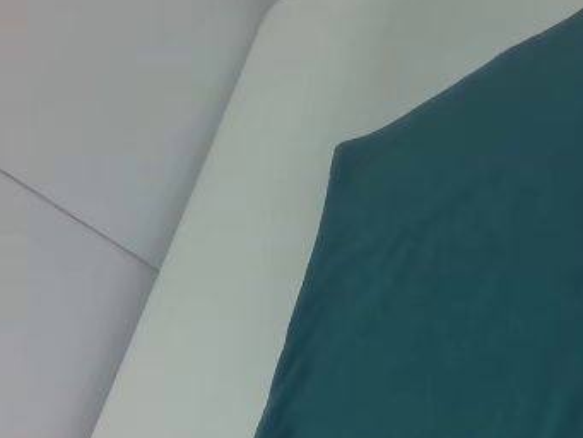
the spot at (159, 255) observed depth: 41.6 in
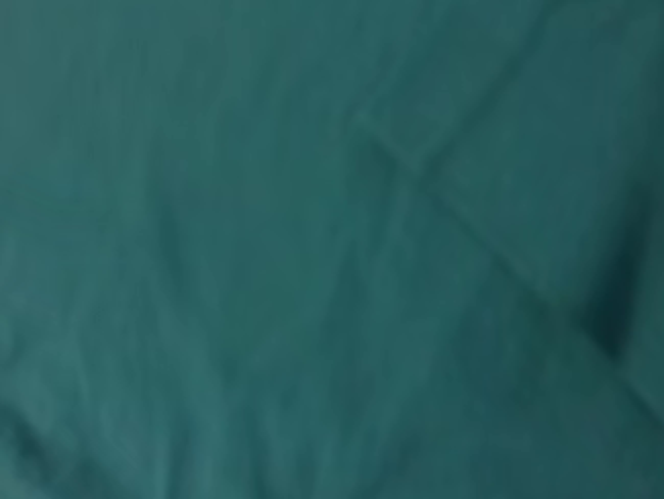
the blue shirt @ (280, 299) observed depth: 10.6 in
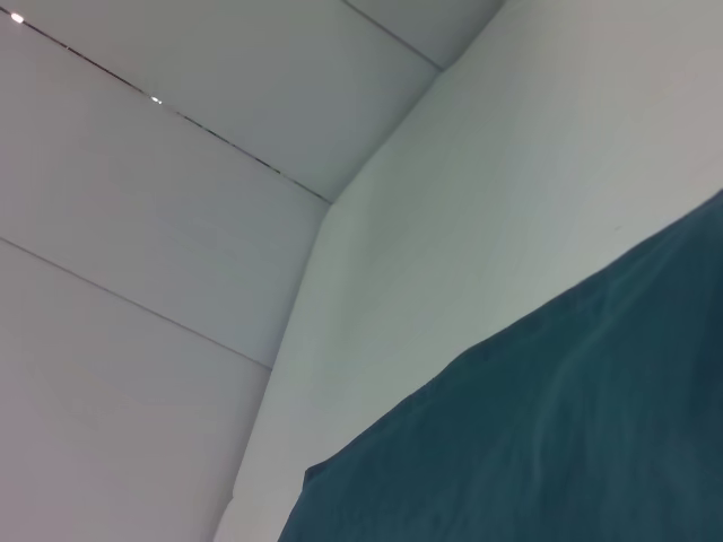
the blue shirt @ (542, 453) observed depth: 15.4 in
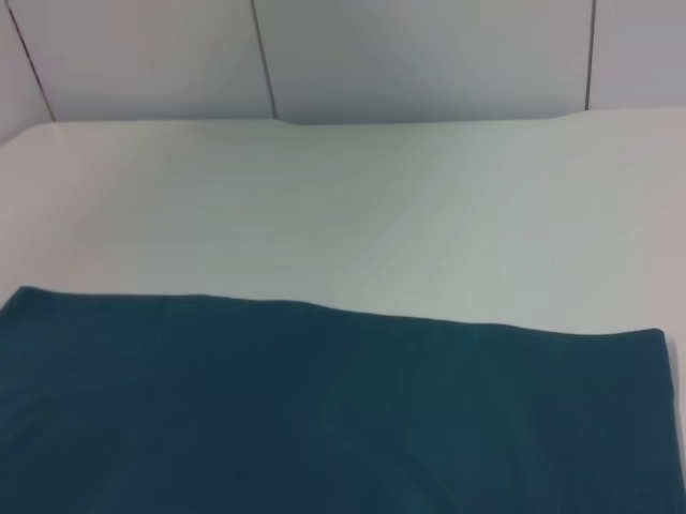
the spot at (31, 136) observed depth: 37.7 in
